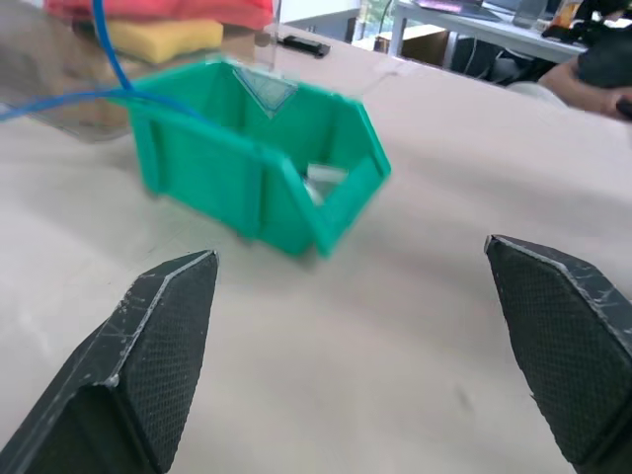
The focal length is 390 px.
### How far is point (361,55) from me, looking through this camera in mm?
676 mm

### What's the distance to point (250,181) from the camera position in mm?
230 mm

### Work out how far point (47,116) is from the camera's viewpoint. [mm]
355 mm

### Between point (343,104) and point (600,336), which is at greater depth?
point (343,104)

